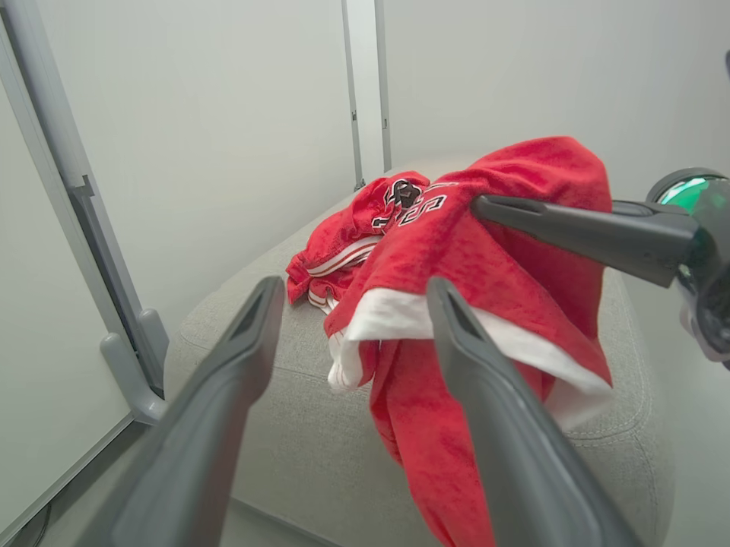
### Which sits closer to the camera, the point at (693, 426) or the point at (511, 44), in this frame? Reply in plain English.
Between the point at (693, 426) and the point at (511, 44), the one that comes first in depth is the point at (693, 426).

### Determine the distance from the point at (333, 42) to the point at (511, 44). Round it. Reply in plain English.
The distance of the point at (333, 42) from the point at (511, 44) is about 59 cm.

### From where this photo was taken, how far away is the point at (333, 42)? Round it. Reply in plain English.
The point at (333, 42) has a depth from the camera of 124 cm.

